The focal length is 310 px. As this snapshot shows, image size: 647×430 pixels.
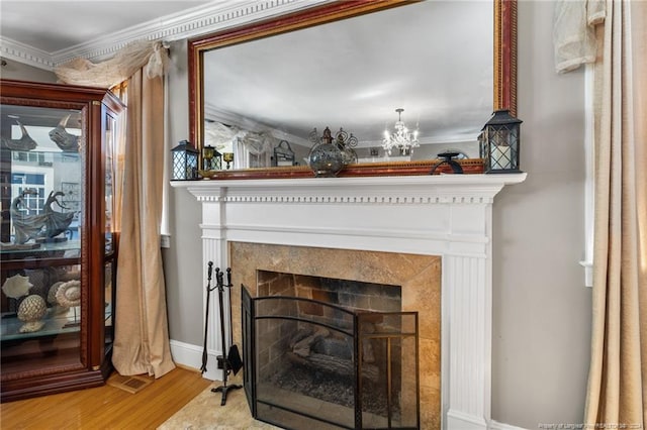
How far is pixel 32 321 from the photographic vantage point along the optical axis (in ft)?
6.95

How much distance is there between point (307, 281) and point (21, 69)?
282 centimetres

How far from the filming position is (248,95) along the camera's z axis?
6.39 ft

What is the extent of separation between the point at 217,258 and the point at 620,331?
6.85 feet

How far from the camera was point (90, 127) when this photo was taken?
2037mm

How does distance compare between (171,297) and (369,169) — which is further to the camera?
(171,297)

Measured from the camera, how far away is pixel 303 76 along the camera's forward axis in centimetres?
179

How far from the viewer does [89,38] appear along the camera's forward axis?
7.77 feet

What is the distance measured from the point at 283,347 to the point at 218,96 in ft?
5.61

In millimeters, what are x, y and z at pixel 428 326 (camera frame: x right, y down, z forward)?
(537, 574, 1588)

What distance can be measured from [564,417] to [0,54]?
4219 mm

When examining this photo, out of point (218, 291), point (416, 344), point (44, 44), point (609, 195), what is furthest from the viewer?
point (44, 44)

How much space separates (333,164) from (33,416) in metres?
2.21

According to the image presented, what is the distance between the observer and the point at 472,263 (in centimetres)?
146

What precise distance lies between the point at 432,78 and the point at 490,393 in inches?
61.7

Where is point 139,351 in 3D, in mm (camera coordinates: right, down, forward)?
(-1319, 979, 2211)

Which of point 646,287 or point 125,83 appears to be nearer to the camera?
point 646,287

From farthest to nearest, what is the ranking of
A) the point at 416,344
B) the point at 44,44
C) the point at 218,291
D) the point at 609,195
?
the point at 44,44 → the point at 218,291 → the point at 416,344 → the point at 609,195

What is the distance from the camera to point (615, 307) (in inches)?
49.0

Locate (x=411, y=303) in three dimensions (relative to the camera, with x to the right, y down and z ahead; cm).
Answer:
(46, 46, 162)

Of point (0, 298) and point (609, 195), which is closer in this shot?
point (609, 195)

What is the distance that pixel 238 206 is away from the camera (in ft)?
6.63

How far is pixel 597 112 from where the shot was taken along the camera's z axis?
128 centimetres
